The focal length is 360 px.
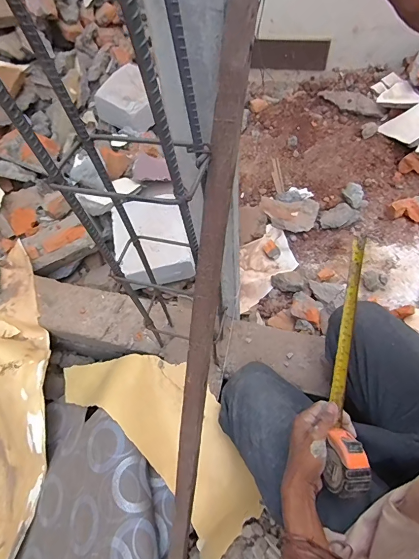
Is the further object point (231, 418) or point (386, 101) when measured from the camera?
point (386, 101)

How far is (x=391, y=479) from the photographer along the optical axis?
53.5 centimetres

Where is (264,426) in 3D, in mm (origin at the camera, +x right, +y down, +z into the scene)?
(92, 244, 591)

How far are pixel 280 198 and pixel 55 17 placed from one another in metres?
1.005

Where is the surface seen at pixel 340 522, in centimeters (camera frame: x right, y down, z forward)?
(17.9, 33.3, 48.9)

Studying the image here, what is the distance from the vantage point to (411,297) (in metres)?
0.937

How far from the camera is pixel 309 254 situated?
1093 millimetres

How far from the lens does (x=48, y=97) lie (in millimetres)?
1206

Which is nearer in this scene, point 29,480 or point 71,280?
point 29,480

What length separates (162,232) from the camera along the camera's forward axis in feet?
3.415

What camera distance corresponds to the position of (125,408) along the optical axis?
2.278ft

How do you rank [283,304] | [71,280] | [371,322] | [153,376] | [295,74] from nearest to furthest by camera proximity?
[371,322], [153,376], [283,304], [71,280], [295,74]

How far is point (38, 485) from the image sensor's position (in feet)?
2.427

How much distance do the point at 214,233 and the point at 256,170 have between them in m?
0.984

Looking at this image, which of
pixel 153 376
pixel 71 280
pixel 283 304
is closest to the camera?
pixel 153 376

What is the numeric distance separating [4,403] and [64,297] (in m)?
0.272

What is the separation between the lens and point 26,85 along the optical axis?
1.181 m

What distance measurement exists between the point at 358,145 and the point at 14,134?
3.698 feet

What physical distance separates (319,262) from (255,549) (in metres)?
0.734

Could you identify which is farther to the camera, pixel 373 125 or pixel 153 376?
pixel 373 125

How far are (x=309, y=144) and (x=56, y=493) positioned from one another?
1254 millimetres

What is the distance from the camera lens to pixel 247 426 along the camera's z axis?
0.610 metres

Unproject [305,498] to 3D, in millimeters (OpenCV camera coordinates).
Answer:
(128, 291, 474)
